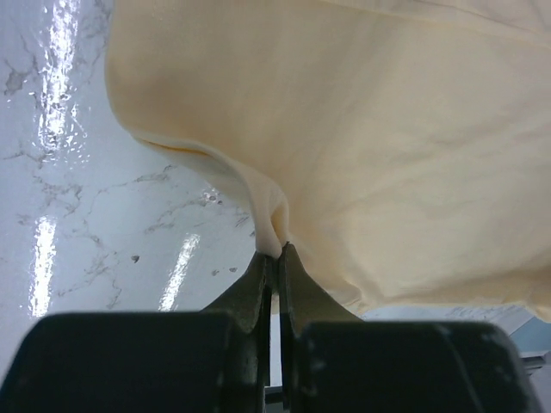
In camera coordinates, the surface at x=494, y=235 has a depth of 31 centimetres.
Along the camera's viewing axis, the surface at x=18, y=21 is 12 centimetres out.
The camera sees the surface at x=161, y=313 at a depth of 3 centimetres.
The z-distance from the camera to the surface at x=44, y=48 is 13 centimetres.
